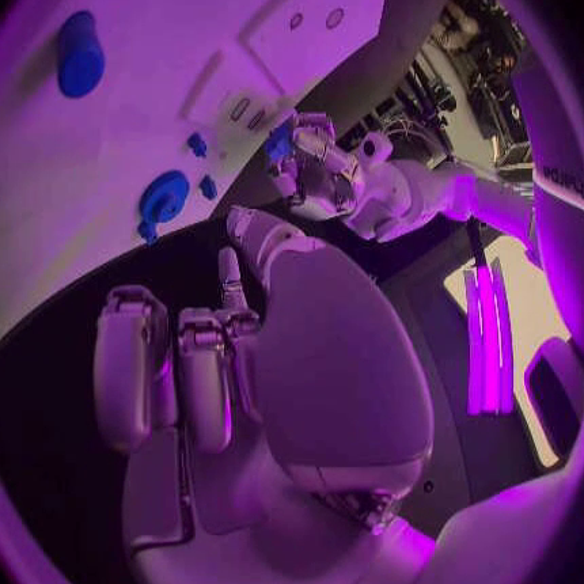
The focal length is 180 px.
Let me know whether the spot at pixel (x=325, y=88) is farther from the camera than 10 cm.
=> yes
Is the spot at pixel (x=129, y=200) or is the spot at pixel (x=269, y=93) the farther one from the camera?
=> the spot at pixel (x=269, y=93)
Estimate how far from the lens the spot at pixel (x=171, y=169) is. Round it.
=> 14 cm
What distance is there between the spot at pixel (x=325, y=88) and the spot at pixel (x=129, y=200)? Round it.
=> 30 cm
